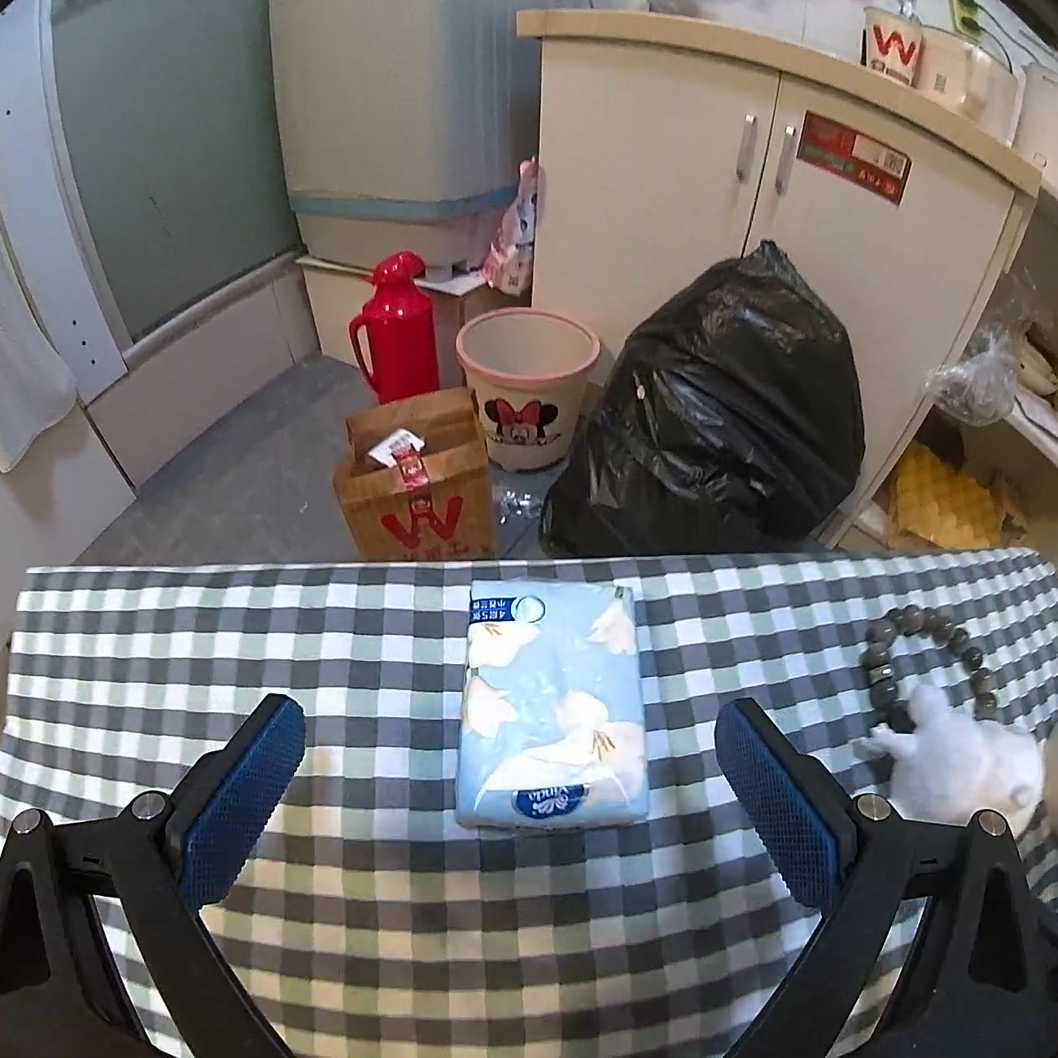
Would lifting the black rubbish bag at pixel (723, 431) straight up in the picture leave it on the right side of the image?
Yes
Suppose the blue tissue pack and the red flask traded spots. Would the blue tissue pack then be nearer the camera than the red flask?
No
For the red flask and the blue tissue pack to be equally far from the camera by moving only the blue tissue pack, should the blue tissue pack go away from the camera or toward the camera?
Away from the camera
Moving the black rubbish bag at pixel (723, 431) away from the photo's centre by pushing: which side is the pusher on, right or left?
Left
